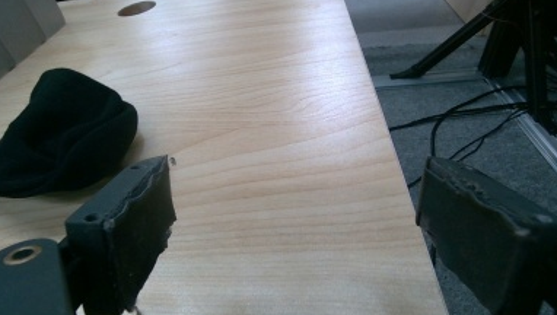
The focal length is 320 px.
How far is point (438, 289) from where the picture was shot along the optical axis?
116 mm

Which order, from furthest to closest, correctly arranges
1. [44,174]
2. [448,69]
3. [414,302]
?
[448,69], [44,174], [414,302]

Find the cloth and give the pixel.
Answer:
(56, 137)

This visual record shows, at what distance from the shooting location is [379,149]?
168 millimetres

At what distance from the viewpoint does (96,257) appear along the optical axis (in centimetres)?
6.3

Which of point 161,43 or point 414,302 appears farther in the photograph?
point 161,43

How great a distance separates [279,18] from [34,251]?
0.295 m

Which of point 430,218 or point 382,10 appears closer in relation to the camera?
point 430,218

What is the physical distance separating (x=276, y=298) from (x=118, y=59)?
0.883 feet

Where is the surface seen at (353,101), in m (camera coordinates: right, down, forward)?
(0.047, -0.035, 0.199)

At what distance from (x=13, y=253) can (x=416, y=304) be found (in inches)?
4.64

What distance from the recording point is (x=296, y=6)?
0.321 metres

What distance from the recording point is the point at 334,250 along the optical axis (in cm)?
13.1

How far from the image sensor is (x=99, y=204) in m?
0.067

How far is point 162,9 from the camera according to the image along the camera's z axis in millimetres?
374

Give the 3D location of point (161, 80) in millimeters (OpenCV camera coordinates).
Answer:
(-94, -61, 250)

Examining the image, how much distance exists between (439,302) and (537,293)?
0.177 feet

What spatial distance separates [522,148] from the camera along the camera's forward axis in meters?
0.972
